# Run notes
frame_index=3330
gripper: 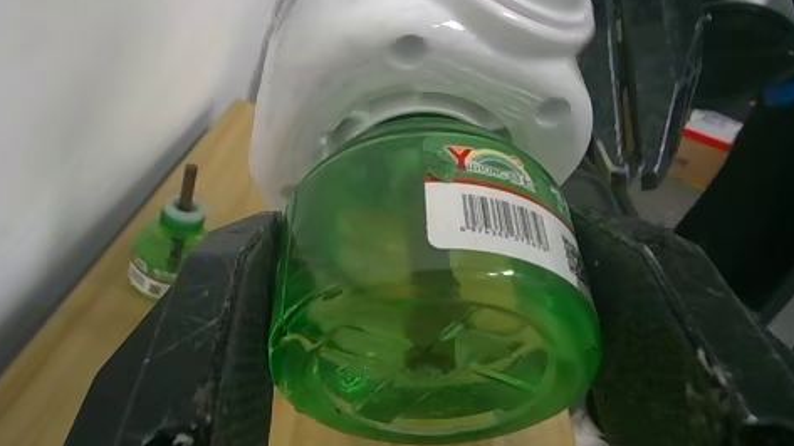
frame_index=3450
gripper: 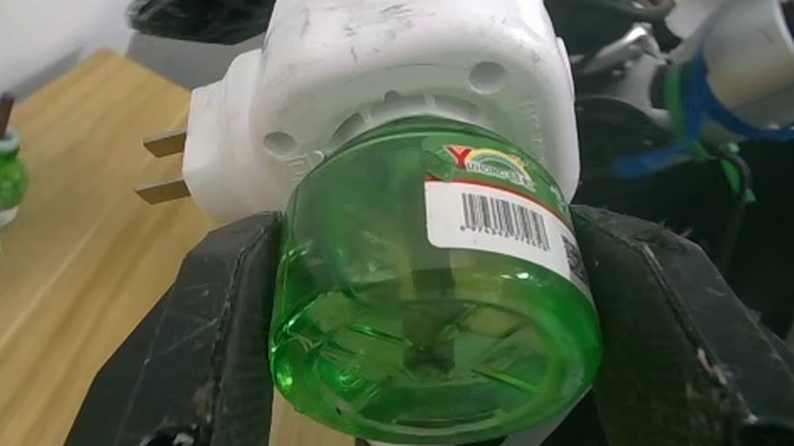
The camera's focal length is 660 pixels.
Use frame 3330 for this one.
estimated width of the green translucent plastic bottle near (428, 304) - 3.8 centimetres
